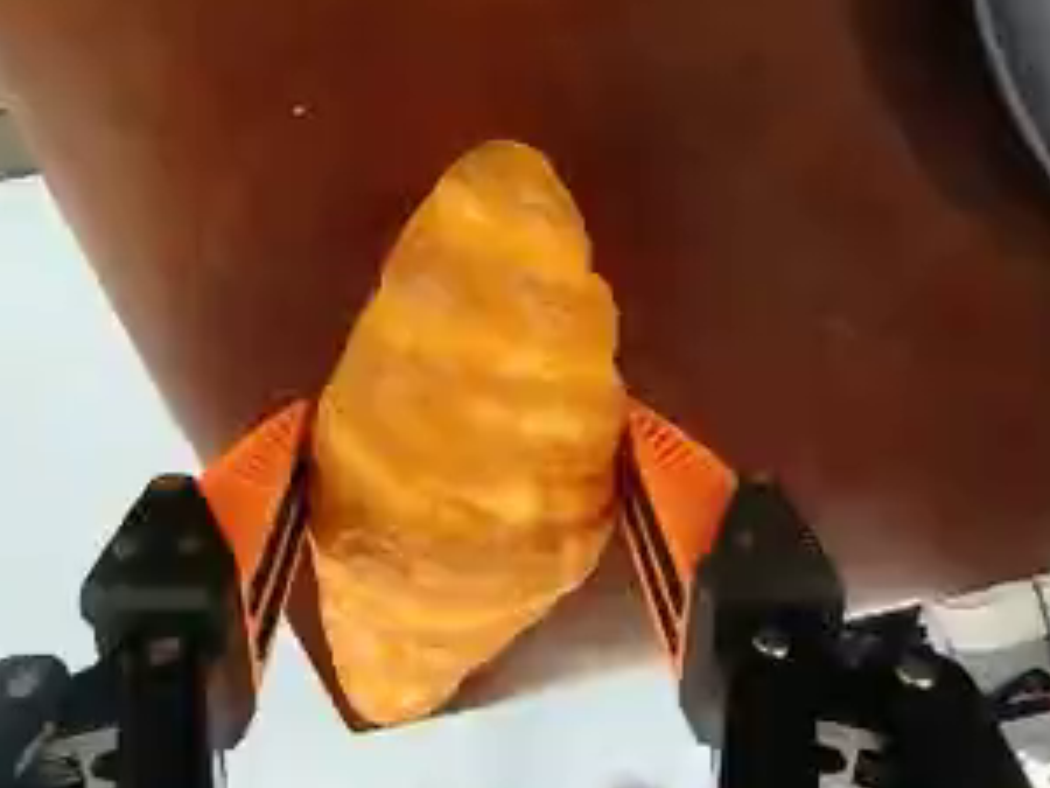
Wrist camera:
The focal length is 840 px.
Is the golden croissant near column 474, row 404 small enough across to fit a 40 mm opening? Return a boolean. False
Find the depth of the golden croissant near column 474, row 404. 15.9 cm
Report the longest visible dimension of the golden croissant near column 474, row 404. 11.5 cm
